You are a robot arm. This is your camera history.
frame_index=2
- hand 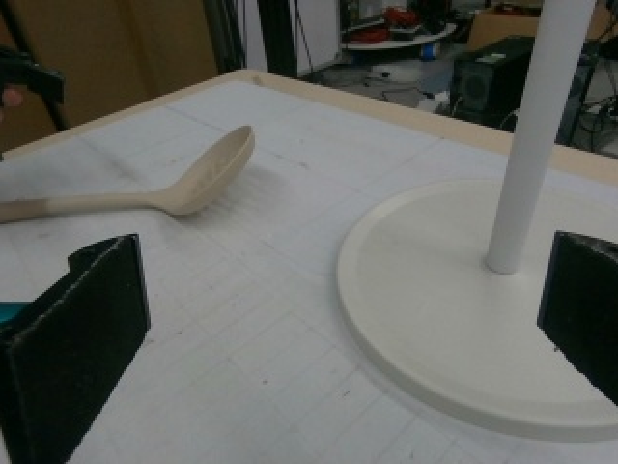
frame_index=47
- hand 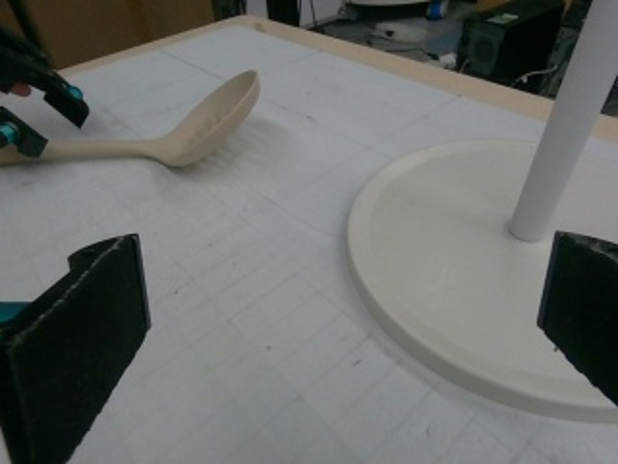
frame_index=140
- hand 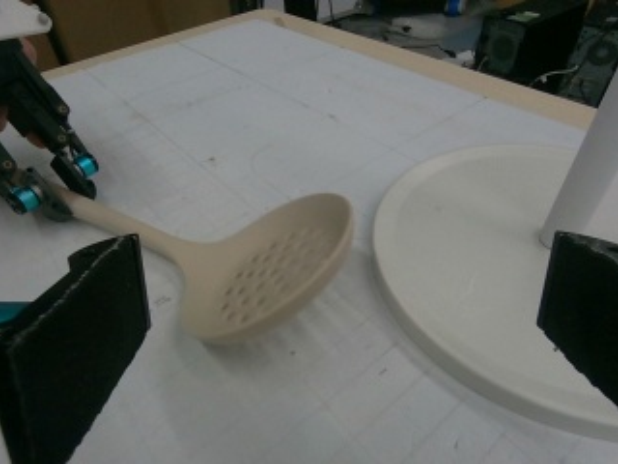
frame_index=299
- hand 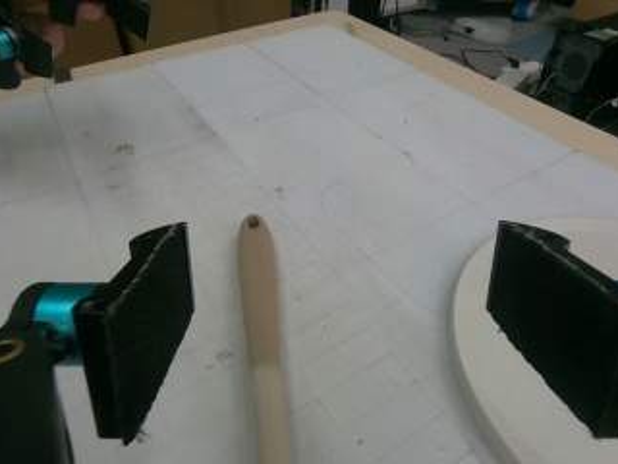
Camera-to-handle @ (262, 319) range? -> 231 mm
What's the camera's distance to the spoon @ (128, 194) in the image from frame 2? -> 400 mm
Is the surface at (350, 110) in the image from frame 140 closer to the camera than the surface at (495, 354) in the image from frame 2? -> No
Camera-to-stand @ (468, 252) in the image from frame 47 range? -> 235 mm
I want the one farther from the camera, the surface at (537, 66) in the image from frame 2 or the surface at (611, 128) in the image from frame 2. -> The surface at (611, 128) in the image from frame 2
